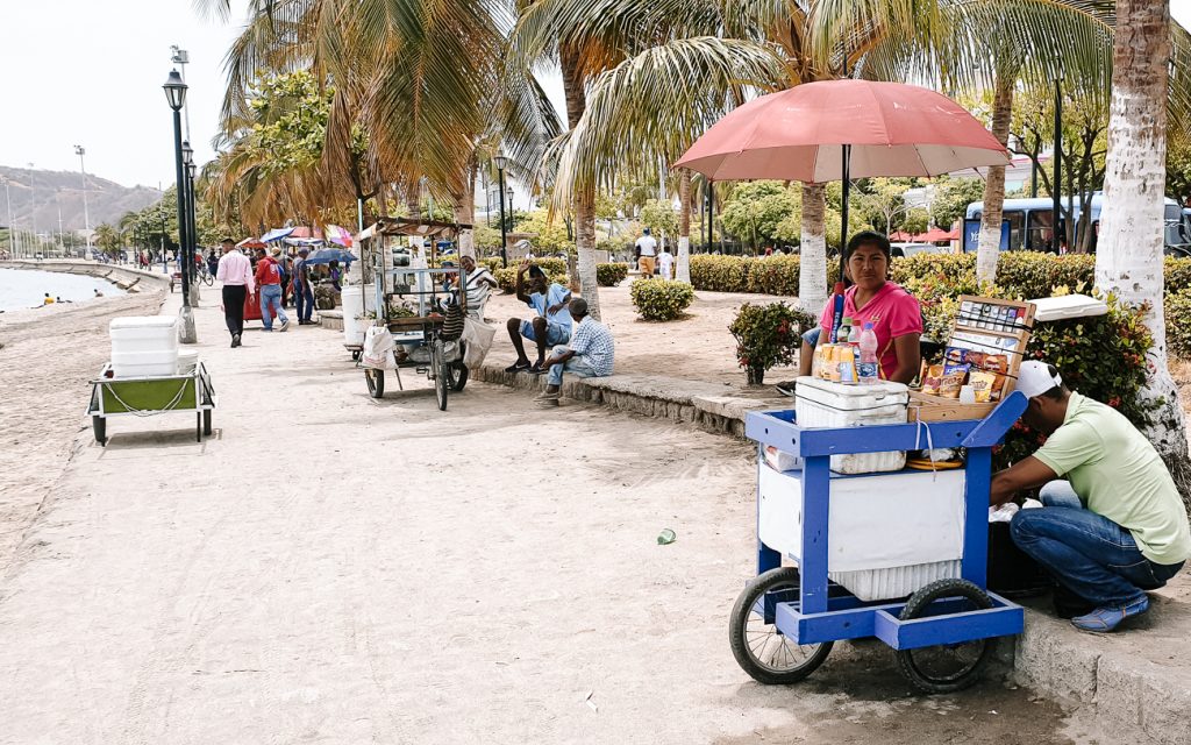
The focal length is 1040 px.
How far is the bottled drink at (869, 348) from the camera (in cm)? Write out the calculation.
Opposite edges: (866, 322), (868, 383)
Real size: about 22.9 cm
Size in pixels = sqrt((868 - 866)^2 + (383 - 322)^2) = 61 px
Distance = focal length * real size / size in pixels = 1040 * 22.9 / 61 = 390.4 cm
